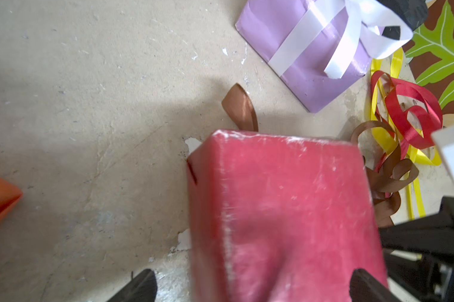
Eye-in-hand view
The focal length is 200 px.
Query: Along the gripper's pointing direction, how far is the fingertip plane from the lilac box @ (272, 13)? I need it in cm. Number only.
Result: 18.1
Query: How far in front of the end effector tip, along its axis, is the white ribbon? I need it in cm. Number only.
Result: 17.9
Query: How far do I need to slide sideways to line up with the white ribbon? I need it in cm. Number only. Use signs: + is right.
Result: 11.3
Query: For alignment with the lilac box, what lateral step should the arm take? I need it in cm. Number only. Count right as positive.
Result: 1.6
